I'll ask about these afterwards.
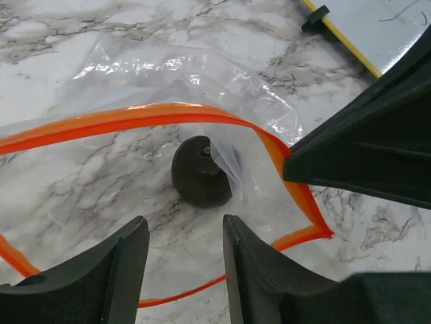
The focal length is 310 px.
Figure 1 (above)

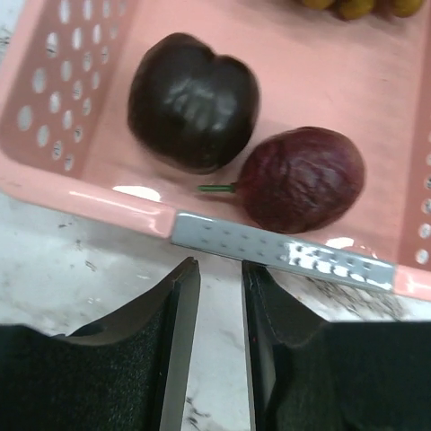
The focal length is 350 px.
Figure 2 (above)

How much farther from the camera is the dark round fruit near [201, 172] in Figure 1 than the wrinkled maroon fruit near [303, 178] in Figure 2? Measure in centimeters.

10.9 centimetres

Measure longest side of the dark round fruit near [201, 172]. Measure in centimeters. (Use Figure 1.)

About 6.4 centimetres

